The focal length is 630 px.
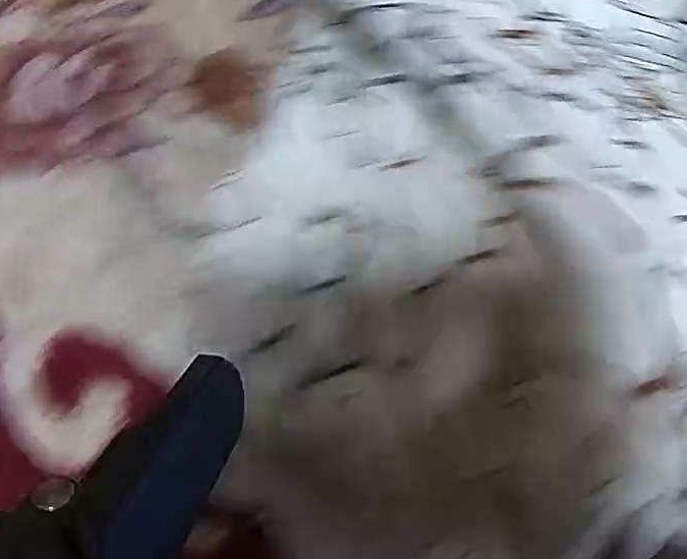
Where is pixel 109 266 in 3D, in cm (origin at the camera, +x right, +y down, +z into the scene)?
(-8.2, -0.2, 21.2)

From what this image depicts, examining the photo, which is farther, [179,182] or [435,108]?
[179,182]

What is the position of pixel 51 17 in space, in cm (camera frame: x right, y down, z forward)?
(-18.3, -14.4, 32.8)

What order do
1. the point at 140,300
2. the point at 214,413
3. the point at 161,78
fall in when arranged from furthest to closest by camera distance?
the point at 161,78
the point at 140,300
the point at 214,413

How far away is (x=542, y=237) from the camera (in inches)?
5.22

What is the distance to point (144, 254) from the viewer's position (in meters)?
0.213

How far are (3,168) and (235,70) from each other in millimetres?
116

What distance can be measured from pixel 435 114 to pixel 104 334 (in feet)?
0.409

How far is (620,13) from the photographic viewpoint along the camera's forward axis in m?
0.196

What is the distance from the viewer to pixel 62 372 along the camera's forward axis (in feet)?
0.618

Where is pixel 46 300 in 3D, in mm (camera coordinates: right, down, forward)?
(-105, 10, 204)

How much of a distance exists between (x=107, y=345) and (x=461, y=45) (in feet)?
0.461

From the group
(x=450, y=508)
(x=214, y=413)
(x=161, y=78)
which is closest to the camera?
(x=214, y=413)

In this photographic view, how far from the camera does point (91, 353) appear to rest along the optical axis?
0.628 feet

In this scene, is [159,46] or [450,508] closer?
[450,508]

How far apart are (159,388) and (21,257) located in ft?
0.273

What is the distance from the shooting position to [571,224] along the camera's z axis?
0.130 meters

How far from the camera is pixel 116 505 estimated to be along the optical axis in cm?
7.8

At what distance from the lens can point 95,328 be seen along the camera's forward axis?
0.197 m

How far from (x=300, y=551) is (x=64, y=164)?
17.9 cm

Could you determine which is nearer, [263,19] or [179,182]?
[179,182]

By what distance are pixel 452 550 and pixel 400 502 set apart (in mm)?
17

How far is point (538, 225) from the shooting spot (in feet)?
0.438
